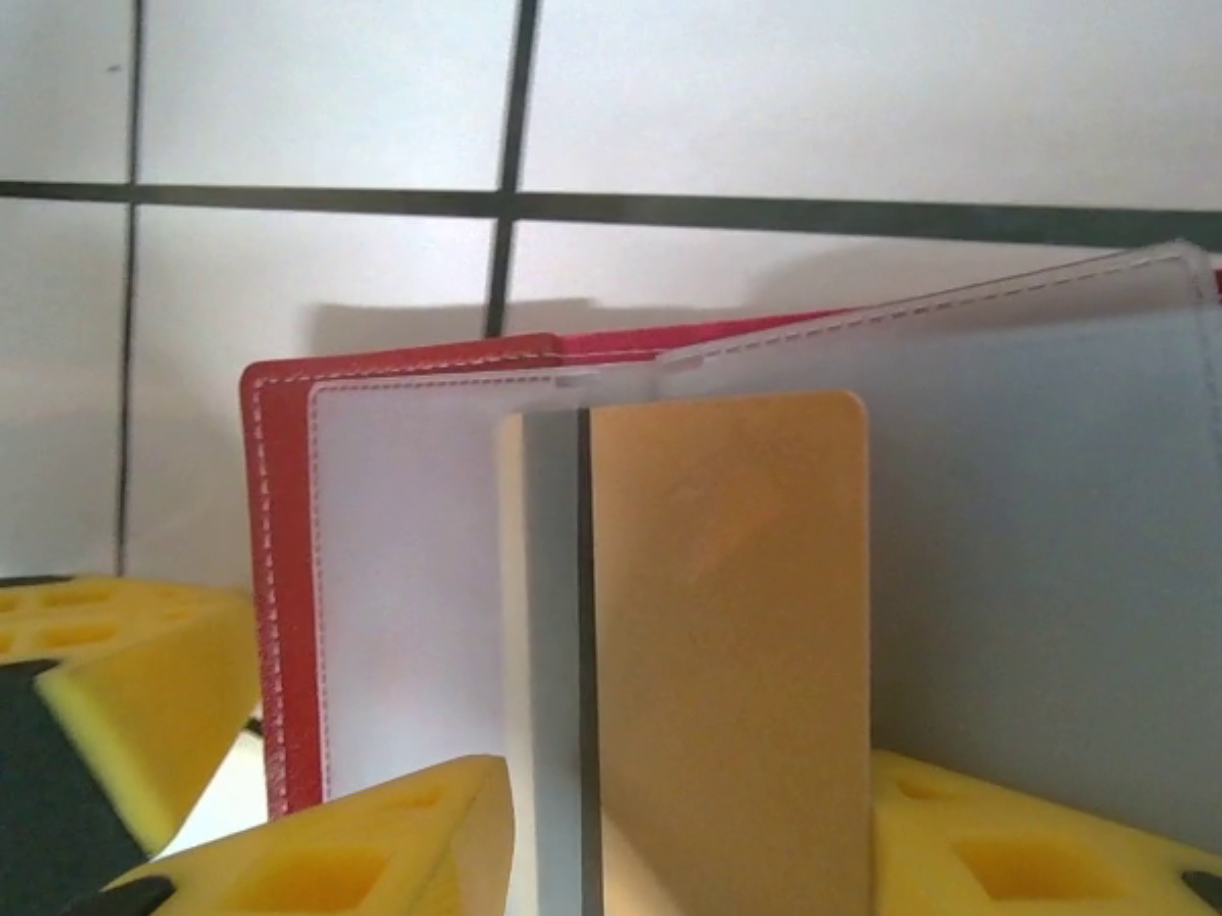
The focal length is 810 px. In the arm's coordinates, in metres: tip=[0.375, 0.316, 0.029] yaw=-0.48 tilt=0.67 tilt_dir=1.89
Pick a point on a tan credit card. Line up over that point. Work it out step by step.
Tan credit card: at (725, 613)
Going straight down, the gripper lands at: (670, 793)
Offset right in the image ≈ 0.010 m
Offset up in the image ≈ 0.023 m
Image right, in the arm's axes = (cos(yaw), sin(yaw)) = (cos(-0.48), sin(-0.48)) = (0.887, -0.462)
Image up, in the arm's axes = (-sin(yaw), cos(yaw)) = (0.462, 0.887)
Move = offset right × image right + offset up × image up = 0.010 × (0.887, -0.462) + 0.023 × (0.462, 0.887) = (0.019, 0.016) m
Target = tip + move = (0.375, 0.316) + (0.019, 0.016) = (0.394, 0.332) m
Length of the move = √(0.019² + 0.016²) = 0.025 m
Lined up already (within 0.02 m)? 0.025 ≥ 0.02, so no
